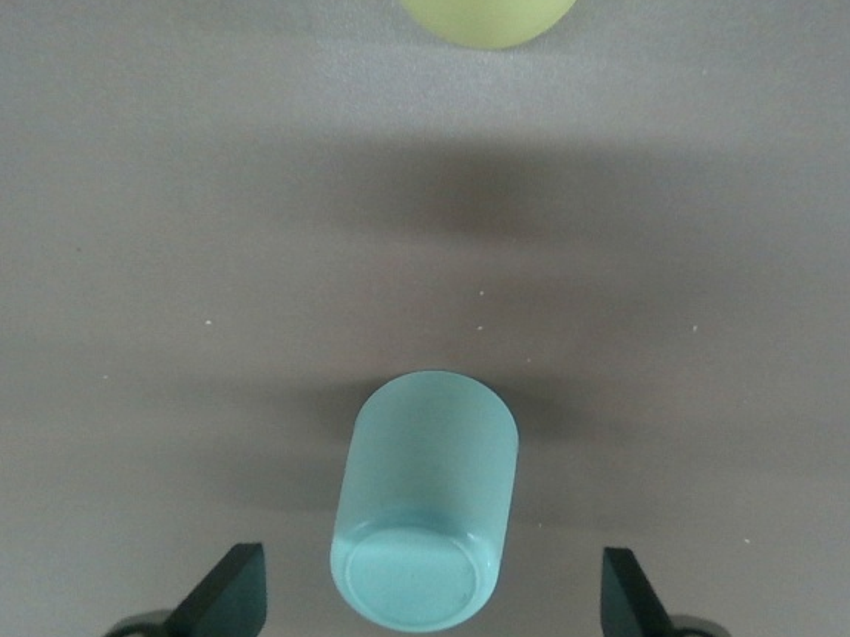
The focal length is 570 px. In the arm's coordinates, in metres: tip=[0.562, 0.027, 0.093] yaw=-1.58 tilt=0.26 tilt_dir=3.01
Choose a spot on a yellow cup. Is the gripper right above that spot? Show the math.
Yellow cup: at (470, 21)
Spot straight below the gripper: (442, 529)
Gap right in the picture ≈ 0.009 m
Gap up in the picture ≈ 0.146 m
Picture right, in the arm's axes = (cos(yaw), sin(yaw)) = (cos(-1.58), sin(-1.58)) = (-0.009, -1.000)
Picture up, in the arm's axes = (-sin(yaw), cos(yaw)) = (1.000, -0.009)
Move = gap right · picture right + gap up · picture up = 0.009 · (-0.009, -1.000) + 0.146 · (1.000, -0.009) = (0.146, -0.010) m
Goal = tip + move = (0.562, 0.027) + (0.146, -0.010) = (0.708, 0.017) m
Length of the move = √(0.146² + (-0.010)²) = 0.146 m
Lined up (within 0.02 m)? 0.146 ≥ 0.02, so no
